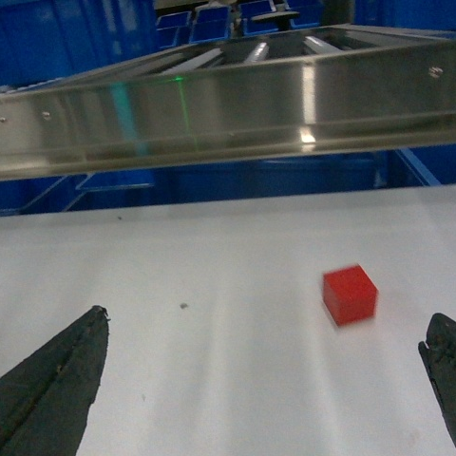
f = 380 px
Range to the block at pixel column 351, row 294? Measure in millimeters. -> 319mm.
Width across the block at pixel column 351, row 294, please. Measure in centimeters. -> 4.9cm.
